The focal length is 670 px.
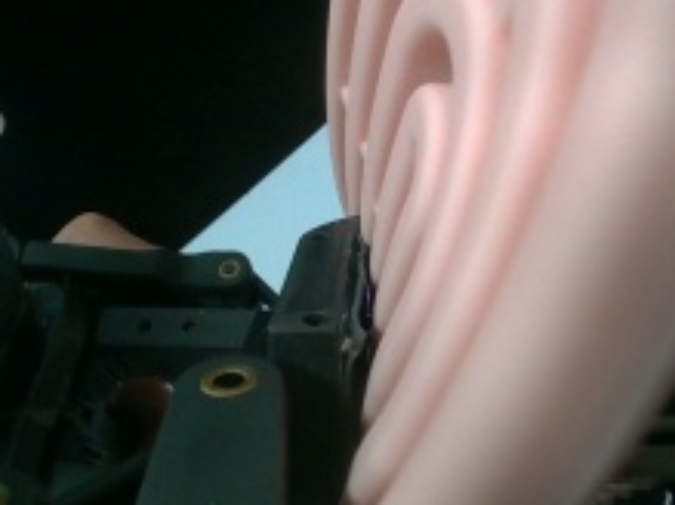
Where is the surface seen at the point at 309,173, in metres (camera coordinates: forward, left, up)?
(0.523, 0.020, 0.061)

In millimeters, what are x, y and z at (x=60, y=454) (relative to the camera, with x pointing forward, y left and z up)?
(152, 60, -44)

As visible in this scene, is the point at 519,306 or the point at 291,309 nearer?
the point at 519,306

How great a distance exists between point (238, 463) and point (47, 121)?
108.9cm

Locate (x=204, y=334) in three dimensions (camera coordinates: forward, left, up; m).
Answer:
(0.154, 0.029, -0.018)

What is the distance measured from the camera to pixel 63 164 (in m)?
1.067

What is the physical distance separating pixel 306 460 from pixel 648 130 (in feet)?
0.182

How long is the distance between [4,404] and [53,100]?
991 mm

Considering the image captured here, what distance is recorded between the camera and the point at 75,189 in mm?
1086

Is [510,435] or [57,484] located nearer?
[510,435]

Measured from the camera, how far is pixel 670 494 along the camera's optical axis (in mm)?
63

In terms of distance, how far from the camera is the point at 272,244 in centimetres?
48.2

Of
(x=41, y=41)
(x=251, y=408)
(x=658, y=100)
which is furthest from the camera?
(x=41, y=41)

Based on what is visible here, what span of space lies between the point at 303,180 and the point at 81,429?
1.252 ft

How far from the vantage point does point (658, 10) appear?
0.037 meters

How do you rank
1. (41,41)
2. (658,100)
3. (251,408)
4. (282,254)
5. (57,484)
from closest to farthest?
(658,100) → (251,408) → (57,484) → (282,254) → (41,41)

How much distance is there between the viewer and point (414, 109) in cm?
7.9

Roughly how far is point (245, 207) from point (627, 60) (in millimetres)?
515

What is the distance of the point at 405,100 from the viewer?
0.086 meters

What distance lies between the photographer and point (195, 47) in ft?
3.616

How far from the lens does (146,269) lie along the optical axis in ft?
0.530

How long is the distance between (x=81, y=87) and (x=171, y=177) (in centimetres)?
19.6
